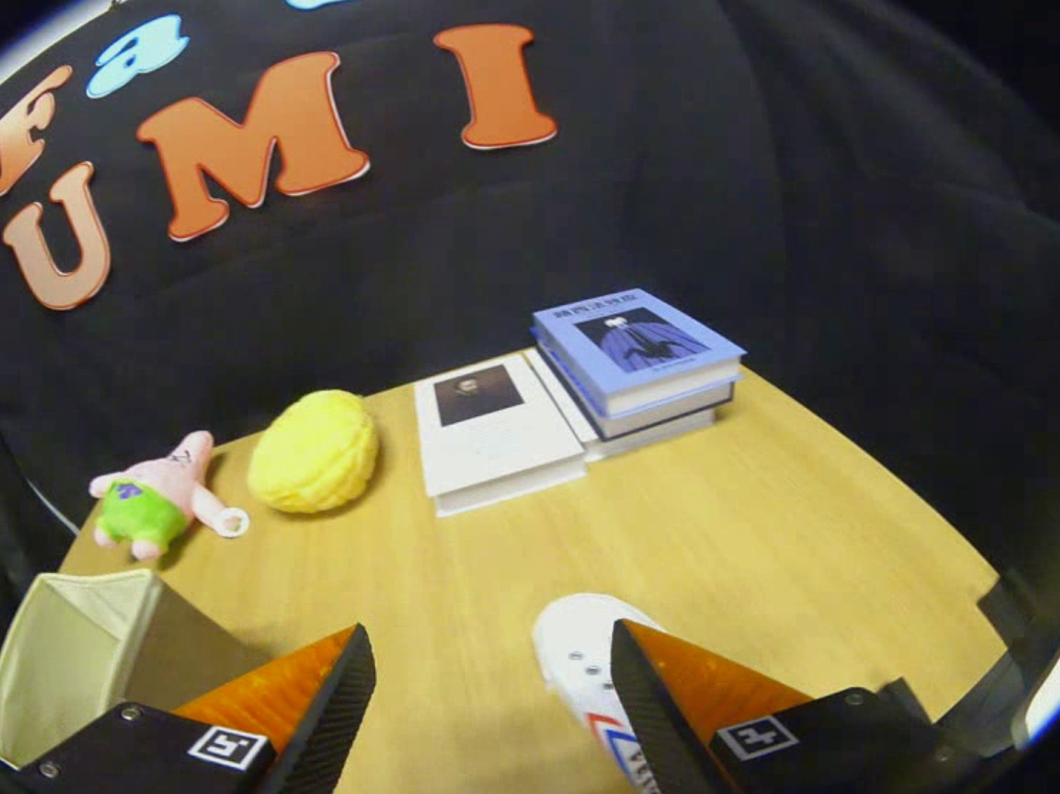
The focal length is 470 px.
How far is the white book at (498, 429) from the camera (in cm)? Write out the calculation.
Physical span: about 15.7 cm
Opposite edges: (421, 451), (560, 412)
Span in the image = sqrt((560 - 421)^2 + (451 - 412)^2) = 144 px
Distance from the camera = focal length * physical span / span in the image = 470 * 15.7 / 144 = 51.2 cm
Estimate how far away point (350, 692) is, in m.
0.109
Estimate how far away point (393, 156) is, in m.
0.585
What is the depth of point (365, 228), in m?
0.650
